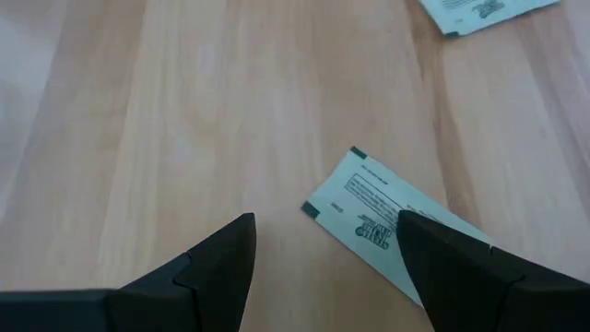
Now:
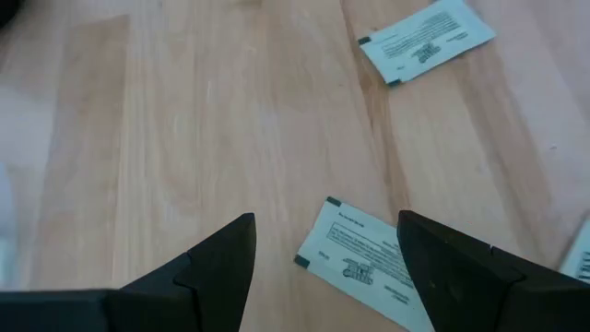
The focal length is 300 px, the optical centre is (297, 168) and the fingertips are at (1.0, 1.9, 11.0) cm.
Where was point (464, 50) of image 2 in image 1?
[530, 9]
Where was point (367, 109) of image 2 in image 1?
[418, 58]
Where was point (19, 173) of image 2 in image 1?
[14, 99]
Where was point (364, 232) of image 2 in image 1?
[387, 191]
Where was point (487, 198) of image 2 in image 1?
[549, 162]
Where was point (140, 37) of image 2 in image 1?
out of view
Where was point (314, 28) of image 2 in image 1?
out of view
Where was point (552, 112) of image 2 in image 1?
out of view
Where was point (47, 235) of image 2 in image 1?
[35, 166]
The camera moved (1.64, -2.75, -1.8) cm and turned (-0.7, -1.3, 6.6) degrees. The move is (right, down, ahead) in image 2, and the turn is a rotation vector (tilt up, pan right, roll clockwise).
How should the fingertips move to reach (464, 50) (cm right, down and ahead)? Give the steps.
In image 1: (530, 9)
Lens distortion: small
With the camera's turn undone = (530, 9) rotated by (0.7, 1.3, -6.6) degrees = (522, -25)
Disparity in y = -25 - 50 = -75 px
Pixels from centre = -25 - 168 = -193 px
Depth = (focal length * move down - pixels from centre * move ahead) / disparity = (300 * (-2.75) - (-193) * (-1.8)) / (-75) = (-825 - 347.4) / (-75) = -1172.4 / (-75) = 15.6 cm
Right of the camera: about 8.8 cm
Down from the camera: about -6.3 cm
From the fingertips = (right, down, depth) - fingertips = (8.8, -6.3, 15.6) - (1.0, 1.9, 11.0) = (7.8, -8.2, 4.6) cm
Would the fingertips close on that exact spot? no
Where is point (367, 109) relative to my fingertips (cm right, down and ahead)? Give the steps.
In image 1: (418, 58)
Lens distortion: small
With the camera's turn undone = (418, 58) rotated by (0.7, 1.3, -6.6) degrees = (413, 39)
Disparity in y = 39 - 109 = -70 px
Pixels from centre = 39 - 168 = -129 px
Depth = (focal length * move down - pixels from centre * move ahead) / disparity = (300 * (-2.75) - (-129) * (-1.8)) / (-70) = (-825 - 232.2) / (-70) = -1057.2 / (-70) = 15.1 cm
Right of the camera = (x - centre x) * depth / focal length = (367 - 297) * 15.1 / 300 = 3.5 cm
Down from the camera = (y - centre y) * depth / focal length = (109 - 168) * 15.1 / 300 = -3.0 cm
From the fingertips = (right, down, depth) - fingertips = (3.5, -3.0, 15.1) - (1.0, 1.9, 11.0) = (2.5, -4.9, 4.1) cm
Would the fingertips close on that exact spot? no
